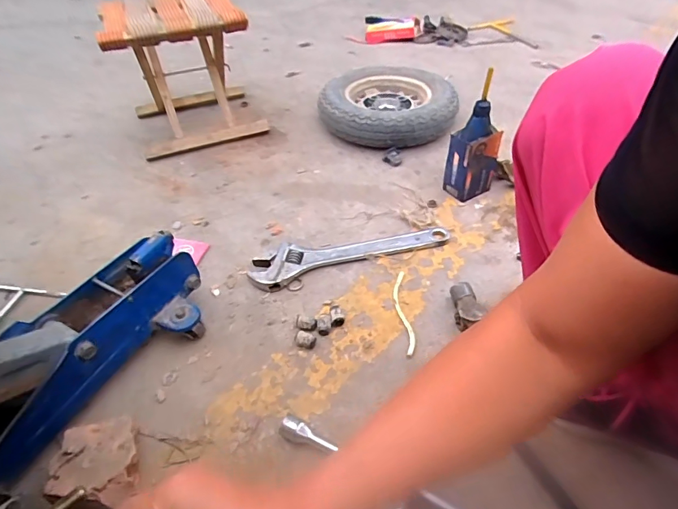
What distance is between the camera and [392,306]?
0.702m

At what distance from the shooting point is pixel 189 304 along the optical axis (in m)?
0.664

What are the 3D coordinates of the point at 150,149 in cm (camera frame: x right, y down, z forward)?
(-45.0, -25.0, 103.4)

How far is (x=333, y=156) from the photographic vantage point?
1.005 meters

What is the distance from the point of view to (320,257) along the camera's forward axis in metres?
0.765

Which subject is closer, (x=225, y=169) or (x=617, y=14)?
(x=225, y=169)

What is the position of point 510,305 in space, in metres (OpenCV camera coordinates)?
(0.125, 0.037, 0.316)

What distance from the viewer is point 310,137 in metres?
1.067

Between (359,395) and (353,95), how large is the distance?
78.5 centimetres

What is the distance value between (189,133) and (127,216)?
0.981ft

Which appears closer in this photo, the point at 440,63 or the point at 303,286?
the point at 303,286

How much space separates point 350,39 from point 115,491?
1.509 m

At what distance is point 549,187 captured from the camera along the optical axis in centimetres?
34.3

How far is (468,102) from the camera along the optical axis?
4.091 ft

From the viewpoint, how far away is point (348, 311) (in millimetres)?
696

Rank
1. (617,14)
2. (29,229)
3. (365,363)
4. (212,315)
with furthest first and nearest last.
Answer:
(617,14) → (29,229) → (212,315) → (365,363)

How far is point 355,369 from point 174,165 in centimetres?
68.6

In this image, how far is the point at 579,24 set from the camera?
1554mm

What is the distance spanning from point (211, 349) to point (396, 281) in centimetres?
31.7

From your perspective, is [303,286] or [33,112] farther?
[33,112]

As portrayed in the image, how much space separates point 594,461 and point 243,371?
469 millimetres

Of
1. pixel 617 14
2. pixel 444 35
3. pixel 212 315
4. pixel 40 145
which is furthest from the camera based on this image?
pixel 617 14

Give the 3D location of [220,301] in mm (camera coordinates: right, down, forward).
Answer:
(-199, 78, 727)
